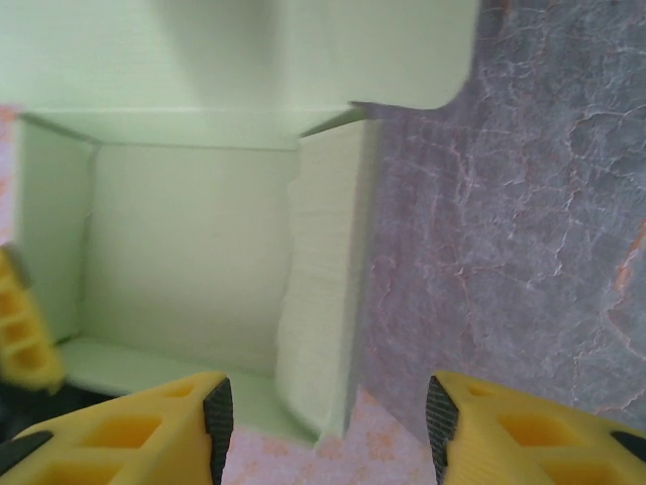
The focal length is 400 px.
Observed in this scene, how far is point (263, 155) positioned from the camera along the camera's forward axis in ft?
0.57

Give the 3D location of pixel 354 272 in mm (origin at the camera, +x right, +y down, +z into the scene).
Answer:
(8, 10, 118)

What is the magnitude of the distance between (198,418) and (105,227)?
152mm

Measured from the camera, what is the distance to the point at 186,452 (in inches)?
2.62

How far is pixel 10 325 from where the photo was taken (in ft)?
0.47

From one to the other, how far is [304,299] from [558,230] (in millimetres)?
149

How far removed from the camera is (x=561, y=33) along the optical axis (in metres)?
0.15

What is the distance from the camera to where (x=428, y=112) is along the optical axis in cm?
21.9

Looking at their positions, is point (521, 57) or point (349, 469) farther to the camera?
point (349, 469)

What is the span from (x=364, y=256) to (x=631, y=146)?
125mm

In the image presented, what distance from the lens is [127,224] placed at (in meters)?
0.19

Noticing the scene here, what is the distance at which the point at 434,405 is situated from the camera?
0.09 metres

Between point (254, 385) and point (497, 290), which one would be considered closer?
point (254, 385)

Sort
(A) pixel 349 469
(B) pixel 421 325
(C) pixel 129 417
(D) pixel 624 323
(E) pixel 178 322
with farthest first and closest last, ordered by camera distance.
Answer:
(A) pixel 349 469 > (B) pixel 421 325 > (D) pixel 624 323 > (E) pixel 178 322 > (C) pixel 129 417

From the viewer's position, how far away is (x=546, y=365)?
0.928 feet

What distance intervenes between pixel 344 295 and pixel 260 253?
6.5 cm

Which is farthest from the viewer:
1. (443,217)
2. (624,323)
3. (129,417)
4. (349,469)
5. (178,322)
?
(349,469)

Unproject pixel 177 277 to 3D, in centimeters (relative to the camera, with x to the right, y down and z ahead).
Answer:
(-6.9, 1.8, 18.2)

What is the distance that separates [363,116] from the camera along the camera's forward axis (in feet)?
0.42

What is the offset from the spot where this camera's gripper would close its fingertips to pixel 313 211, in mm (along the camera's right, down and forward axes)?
(-5, -45, 44)

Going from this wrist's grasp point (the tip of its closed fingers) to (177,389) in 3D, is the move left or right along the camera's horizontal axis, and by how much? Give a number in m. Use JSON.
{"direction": "left", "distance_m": 0.031}

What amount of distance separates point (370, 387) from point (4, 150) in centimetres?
58.9

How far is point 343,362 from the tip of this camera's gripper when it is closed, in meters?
0.03

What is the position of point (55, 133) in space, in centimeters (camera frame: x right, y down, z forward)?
(-12.0, -4.7, 17.3)

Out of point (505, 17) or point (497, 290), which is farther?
point (497, 290)

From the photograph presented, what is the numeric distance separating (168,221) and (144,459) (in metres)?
0.14

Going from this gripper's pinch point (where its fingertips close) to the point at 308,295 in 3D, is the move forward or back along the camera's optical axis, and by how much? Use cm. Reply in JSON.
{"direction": "forward", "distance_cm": 4.1}
